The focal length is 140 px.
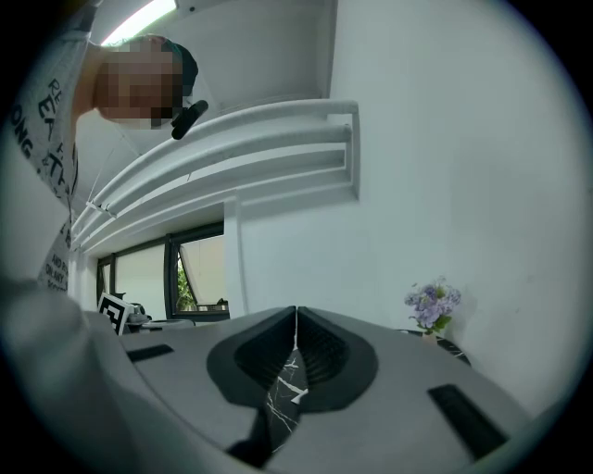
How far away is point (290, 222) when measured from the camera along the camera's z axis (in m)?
0.990

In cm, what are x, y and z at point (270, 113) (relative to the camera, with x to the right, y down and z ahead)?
(-15.9, -71.5, 65.1)

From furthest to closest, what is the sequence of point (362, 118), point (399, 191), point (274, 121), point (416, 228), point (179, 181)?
point (274, 121)
point (179, 181)
point (362, 118)
point (399, 191)
point (416, 228)

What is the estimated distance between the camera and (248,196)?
42.10 inches

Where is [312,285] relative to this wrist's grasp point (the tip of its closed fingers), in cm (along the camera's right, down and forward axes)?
(10.5, 26.5, 75.6)

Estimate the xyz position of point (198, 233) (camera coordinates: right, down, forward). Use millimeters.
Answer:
(-993, -23, 1236)

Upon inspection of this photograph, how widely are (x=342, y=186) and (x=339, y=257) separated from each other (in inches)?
22.79

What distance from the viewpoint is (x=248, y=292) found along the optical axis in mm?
859

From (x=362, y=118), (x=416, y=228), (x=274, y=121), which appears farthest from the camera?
(x=274, y=121)

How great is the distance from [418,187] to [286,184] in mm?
890

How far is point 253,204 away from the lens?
1046 millimetres

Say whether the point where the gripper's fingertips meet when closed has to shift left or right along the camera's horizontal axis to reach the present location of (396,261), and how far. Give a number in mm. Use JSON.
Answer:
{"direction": "right", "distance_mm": 563}

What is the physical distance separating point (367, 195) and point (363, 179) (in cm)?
12.1

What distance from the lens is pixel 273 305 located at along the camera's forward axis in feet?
2.735

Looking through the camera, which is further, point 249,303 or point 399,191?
point 249,303

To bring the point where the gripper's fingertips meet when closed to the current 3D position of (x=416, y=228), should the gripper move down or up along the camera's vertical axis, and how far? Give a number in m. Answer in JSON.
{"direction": "up", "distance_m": 0.088}

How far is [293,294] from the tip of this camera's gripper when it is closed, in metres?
0.811

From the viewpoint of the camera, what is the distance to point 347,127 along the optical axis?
0.836 metres

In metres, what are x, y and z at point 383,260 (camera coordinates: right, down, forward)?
(0.560, 0.161, 0.822)

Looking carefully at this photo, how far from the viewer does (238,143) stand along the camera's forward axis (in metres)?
0.805

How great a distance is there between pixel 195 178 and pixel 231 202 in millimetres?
421

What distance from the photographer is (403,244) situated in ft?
2.001

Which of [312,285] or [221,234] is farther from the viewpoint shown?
[221,234]

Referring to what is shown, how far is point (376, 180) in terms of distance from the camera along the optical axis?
2.428ft

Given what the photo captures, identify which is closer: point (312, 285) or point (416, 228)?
point (416, 228)

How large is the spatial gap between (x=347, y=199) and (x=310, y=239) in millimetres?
437

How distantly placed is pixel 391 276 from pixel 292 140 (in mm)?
1107
